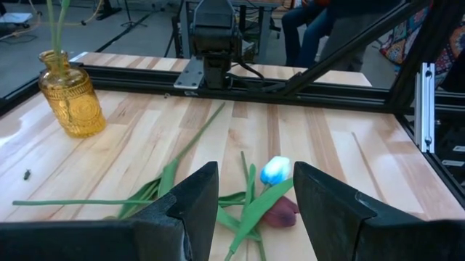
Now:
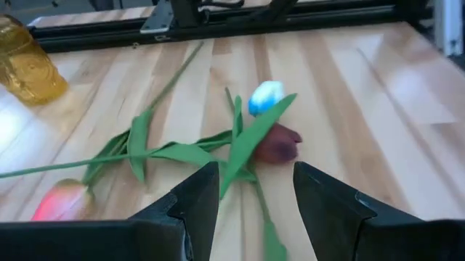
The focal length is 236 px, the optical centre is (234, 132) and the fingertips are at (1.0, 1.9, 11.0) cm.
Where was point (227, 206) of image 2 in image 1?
[235, 258]
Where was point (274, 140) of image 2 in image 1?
[279, 208]
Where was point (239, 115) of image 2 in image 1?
[252, 183]
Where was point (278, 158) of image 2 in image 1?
[281, 224]
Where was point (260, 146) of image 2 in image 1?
[267, 212]
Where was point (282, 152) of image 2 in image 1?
[284, 220]
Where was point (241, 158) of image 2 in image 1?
[252, 221]
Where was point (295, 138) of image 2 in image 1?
[295, 210]
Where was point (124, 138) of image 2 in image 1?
[154, 185]
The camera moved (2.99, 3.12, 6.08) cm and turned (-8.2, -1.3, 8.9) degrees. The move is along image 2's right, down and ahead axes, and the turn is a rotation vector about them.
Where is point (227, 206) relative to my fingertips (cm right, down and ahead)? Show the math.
Match in image 1: (235, 258)
Lens distortion: small
Corrected for the turn = (235, 258) rotated by (8.2, 1.3, -8.9) degrees = (256, 216)
Shift in x = 256 - 227 = 29 px
Pixels from centre = 256 - 234 = 22 px
Depth = (focal length * move right - pixels from centre * move ahead) / shift = (236 * 2.99 - 22 * 6.08) / 29 = (705.64 - 133.76) / 29 = 571.88 / 29 = 19.7 cm
Right of the camera = (x - centre x) * depth / focal length = (227 - 234) * 19.7 / 236 = -0.6 cm
Down from the camera = (y - centre y) * depth / focal length = (206 - 132) * 19.7 / 236 = 6.2 cm
Offset = (right, down, depth) - fingertips = (-0.6, 6.2, 19.7) - (1.0, 1.9, 11.0) = (-1.6, 4.3, 8.7) cm
Would the fingertips close on that exact spot? no
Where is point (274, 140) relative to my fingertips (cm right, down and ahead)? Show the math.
Match in image 1: (279, 208)
Lens distortion: small
Corrected for the turn = (279, 208) rotated by (8.2, 1.3, -8.9) degrees = (291, 165)
Shift in y = 165 - 140 = 25 px
Pixels from centre = 165 - 132 = 33 px
Depth = (focal length * move down - pixels from centre * move ahead) / shift = (236 * 3.12 - 33 * 6.08) / 25 = (736.32 - 200.64) / 25 = 535.68 / 25 = 21.4 cm
Right of the camera = (x - centre x) * depth / focal length = (274 - 234) * 21.4 / 236 = 3.6 cm
Down from the camera = (y - centre y) * depth / focal length = (140 - 132) * 21.4 / 236 = 0.7 cm
Offset = (right, down, depth) - fingertips = (3.6, 0.7, 21.4) - (1.0, 1.9, 11.0) = (2.6, -1.2, 10.4) cm
Would the fingertips close on that exact spot? no
